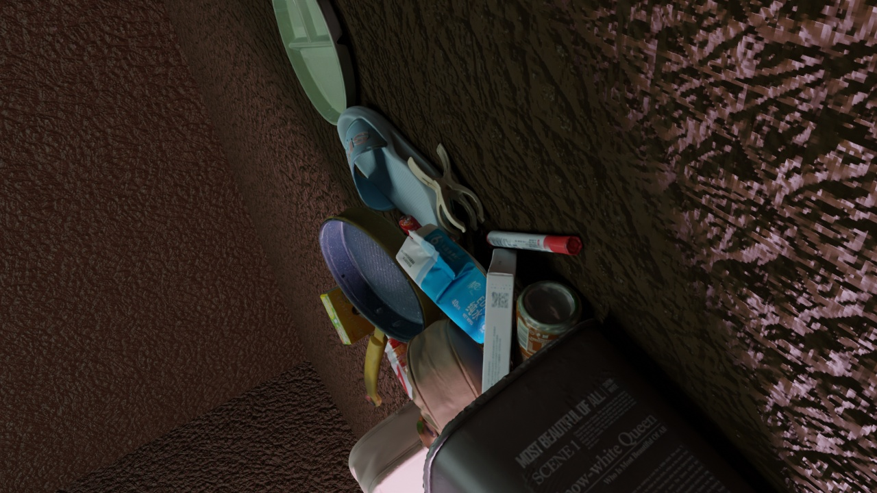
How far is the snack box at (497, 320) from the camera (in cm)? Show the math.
Edges: (502, 249), (494, 384)
Physical size: about 13.1 cm
Size in the image = sqrt((502 - 494)^2 + (384 - 249)^2) = 135 px
Focal length: about 630 px
Distance = focal length * physical size / size in the image = 630 * 13.1 / 135 = 61.1 cm
